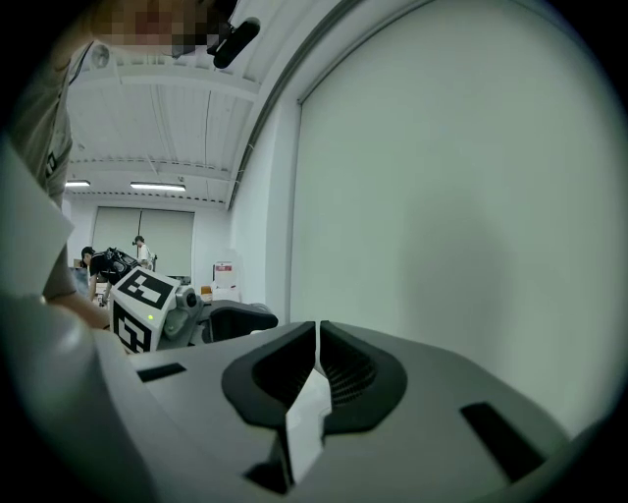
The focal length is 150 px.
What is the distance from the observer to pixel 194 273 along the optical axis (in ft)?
12.002

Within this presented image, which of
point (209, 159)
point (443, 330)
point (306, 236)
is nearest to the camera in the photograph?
point (443, 330)

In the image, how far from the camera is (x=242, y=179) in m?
2.333

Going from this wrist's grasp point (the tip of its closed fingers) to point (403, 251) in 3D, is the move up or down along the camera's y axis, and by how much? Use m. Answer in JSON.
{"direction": "up", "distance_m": 0.052}

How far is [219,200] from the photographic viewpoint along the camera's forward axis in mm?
4028

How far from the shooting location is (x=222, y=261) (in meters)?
1.538

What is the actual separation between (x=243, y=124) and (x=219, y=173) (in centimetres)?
137.4

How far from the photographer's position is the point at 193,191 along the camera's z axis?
318.7 cm

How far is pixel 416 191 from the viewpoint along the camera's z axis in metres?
0.339

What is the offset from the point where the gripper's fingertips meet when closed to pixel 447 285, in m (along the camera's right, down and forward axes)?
(0.309, 0.025, 0.166)

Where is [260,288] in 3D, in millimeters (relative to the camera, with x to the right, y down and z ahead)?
(-341, 222, 856)

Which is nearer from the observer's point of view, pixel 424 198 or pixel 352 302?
pixel 424 198

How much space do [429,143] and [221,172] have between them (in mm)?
3343

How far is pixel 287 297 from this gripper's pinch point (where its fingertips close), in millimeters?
795

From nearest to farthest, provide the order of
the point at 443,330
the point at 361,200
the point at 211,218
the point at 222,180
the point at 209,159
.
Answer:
1. the point at 443,330
2. the point at 361,200
3. the point at 209,159
4. the point at 222,180
5. the point at 211,218

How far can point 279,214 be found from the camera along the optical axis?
33.52 inches

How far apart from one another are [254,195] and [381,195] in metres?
1.104

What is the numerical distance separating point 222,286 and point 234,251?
1.417 ft

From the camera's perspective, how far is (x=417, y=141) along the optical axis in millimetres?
323

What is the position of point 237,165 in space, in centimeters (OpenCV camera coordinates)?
(-129.2, -141.2, 207.3)

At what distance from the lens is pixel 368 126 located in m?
0.458

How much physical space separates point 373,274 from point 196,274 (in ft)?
16.343

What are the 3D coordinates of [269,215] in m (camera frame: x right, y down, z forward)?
(-0.272, -0.207, 0.818)

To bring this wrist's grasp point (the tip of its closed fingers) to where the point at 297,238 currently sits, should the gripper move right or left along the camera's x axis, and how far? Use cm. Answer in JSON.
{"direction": "left", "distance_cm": 10.0}

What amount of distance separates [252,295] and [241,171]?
2.325 m

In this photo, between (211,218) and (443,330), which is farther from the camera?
(211,218)
